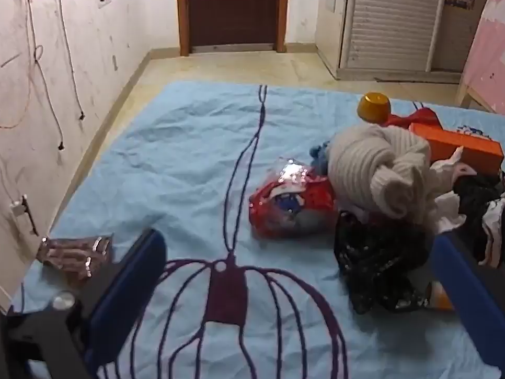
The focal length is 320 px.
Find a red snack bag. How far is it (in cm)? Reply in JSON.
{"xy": [294, 203], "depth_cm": 21.8}
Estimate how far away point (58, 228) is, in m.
0.20
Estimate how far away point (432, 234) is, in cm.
19.5
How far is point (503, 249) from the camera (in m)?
0.18
